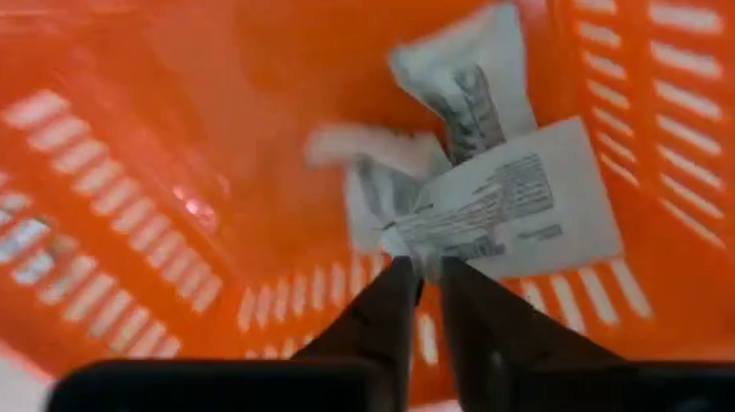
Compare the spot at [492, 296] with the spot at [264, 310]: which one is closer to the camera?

spot at [492, 296]

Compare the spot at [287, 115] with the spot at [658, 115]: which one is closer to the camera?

spot at [658, 115]

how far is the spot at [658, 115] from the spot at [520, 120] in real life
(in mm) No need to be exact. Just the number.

32

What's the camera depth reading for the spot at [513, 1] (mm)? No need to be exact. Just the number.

103

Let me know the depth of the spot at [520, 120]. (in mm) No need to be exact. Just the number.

111

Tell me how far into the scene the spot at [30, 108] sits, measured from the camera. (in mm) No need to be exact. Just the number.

113

